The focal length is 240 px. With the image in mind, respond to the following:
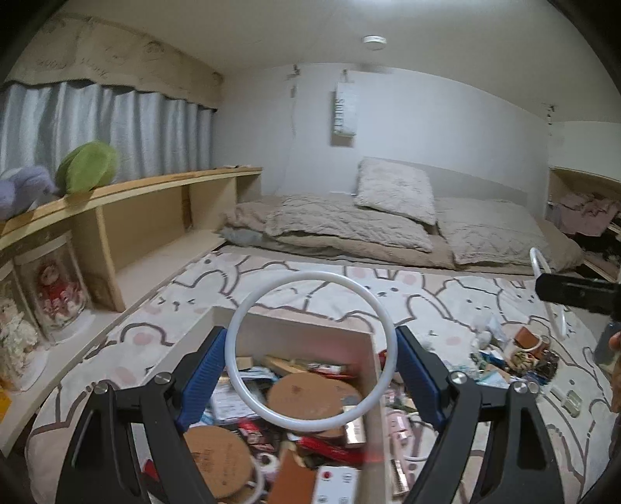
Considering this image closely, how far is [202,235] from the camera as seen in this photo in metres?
0.998

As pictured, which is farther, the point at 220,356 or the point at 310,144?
the point at 310,144

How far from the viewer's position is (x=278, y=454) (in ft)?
0.688

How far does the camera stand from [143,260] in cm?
70.4

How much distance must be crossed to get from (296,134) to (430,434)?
4.418ft

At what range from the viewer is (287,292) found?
0.647m

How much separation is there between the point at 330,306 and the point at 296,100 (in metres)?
1.116

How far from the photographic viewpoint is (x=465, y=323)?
510 mm

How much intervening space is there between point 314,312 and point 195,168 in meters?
0.994

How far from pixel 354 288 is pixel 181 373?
0.095 metres

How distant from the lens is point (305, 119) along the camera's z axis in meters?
1.115

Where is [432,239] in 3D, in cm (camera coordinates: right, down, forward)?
(54.4, -11.6, 93.7)

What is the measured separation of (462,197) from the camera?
1122 millimetres

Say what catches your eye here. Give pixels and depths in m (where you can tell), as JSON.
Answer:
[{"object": "low wooden shelf", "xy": [128, 217], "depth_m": 0.651}, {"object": "white open box", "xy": [295, 326], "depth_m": 0.358}, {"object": "white ring", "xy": [248, 302]}]

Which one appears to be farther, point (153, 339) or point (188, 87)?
point (188, 87)

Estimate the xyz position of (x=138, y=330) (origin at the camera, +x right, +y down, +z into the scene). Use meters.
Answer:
(-0.357, 0.136, 0.398)

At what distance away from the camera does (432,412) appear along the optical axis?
6.2 centimetres

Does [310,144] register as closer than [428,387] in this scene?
No
